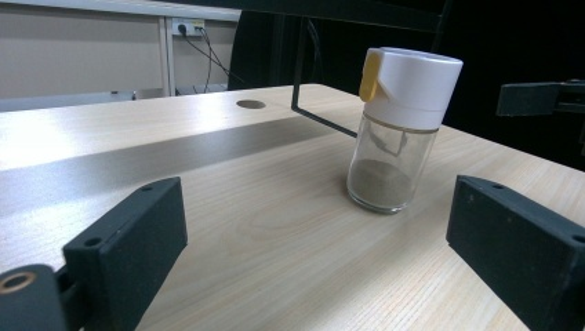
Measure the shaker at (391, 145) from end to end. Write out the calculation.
Actual size ≈ 12.6 cm
Edge pixels: (376, 209), (416, 51)
Size in pixels = √((416 − 376)² + (209 − 51)²) = 163 px
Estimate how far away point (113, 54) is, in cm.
139.1
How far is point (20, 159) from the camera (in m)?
0.26
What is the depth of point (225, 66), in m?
1.78
